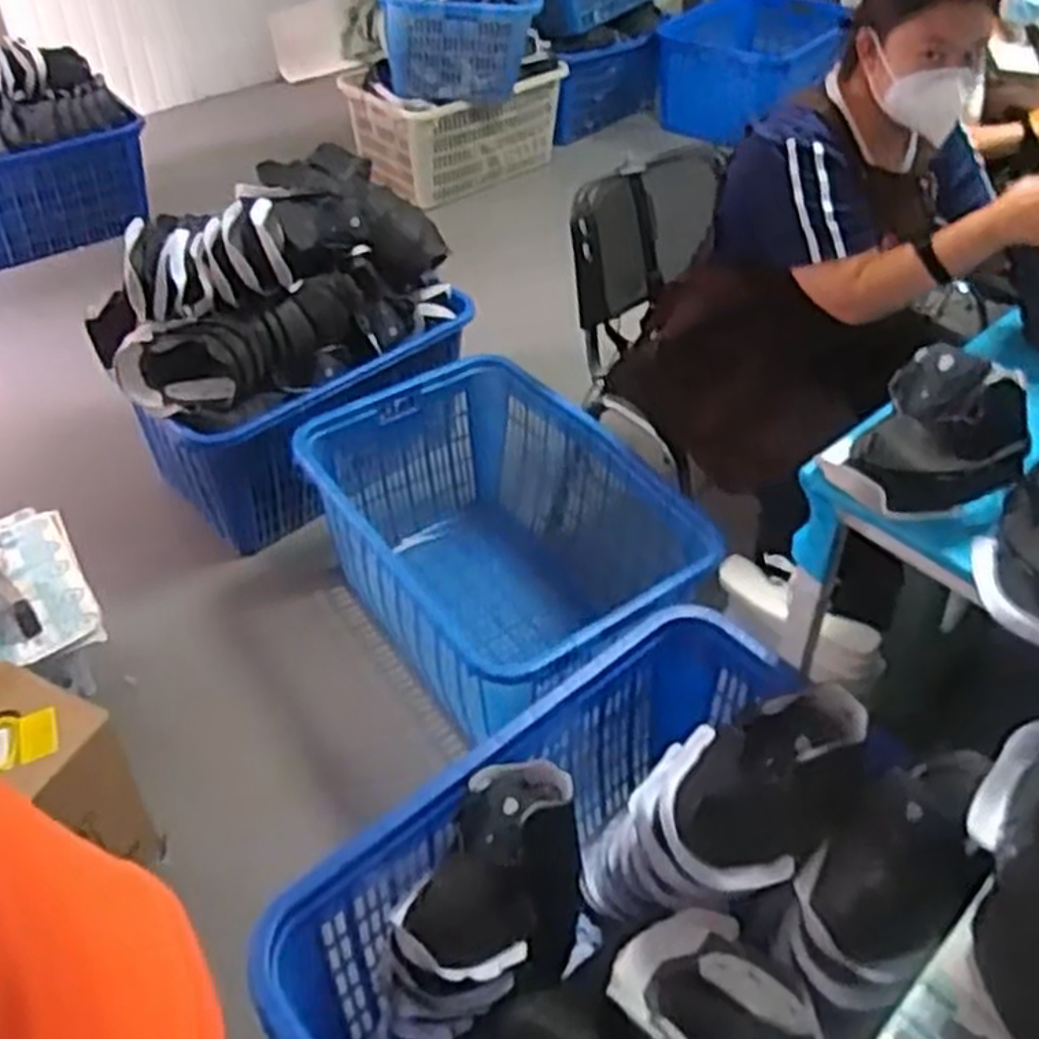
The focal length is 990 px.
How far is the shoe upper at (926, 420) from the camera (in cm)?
118.2
